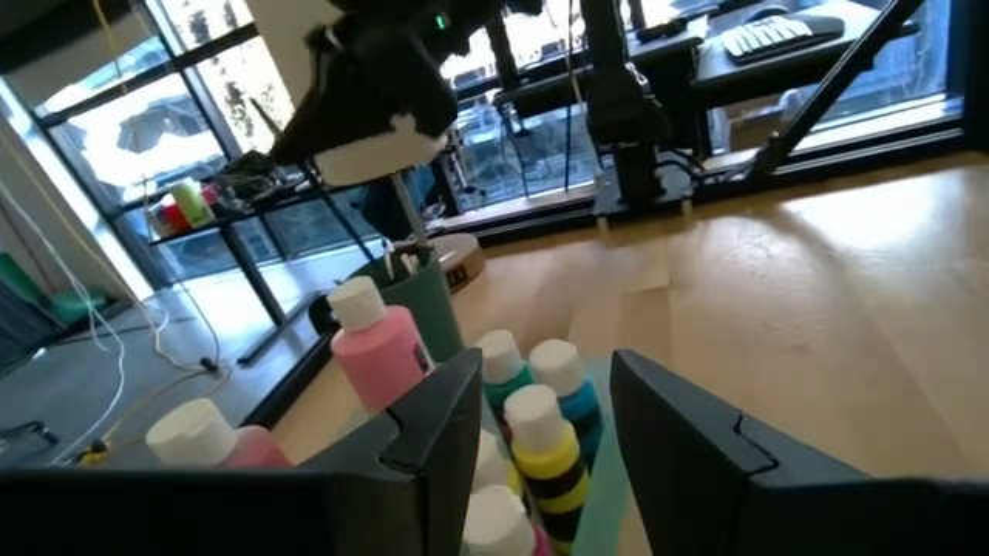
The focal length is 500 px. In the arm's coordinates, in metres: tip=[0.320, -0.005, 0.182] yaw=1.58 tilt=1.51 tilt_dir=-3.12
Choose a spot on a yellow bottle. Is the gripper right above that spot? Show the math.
Yellow bottle: pixel (544, 453)
Spot straight below the gripper: below the picture
Error right in the picture ~ -0.019 m
Error up in the picture ~ 0.098 m
Picture right, in the arm's axes = (cos(yaw), sin(yaw)) = (cos(1.58), sin(1.58)) = (-0.009, 1.000)
Picture up, in the arm's axes = (-sin(yaw), cos(yaw)) = (-1.000, -0.009)
Move = error right * picture right + error up * picture up = -0.019 * (-0.009, 1.000) + 0.098 * (-1.000, -0.009) = (-0.098, -0.020) m
Goal = tip + move = (0.320, -0.005) + (-0.098, -0.020) = (0.222, -0.025) m
Distance to move = sqrt((-0.098)**2 + (-0.020)**2) = 0.100 m
Lined up (within 0.02 m)? 0.100 >= 0.02, so no
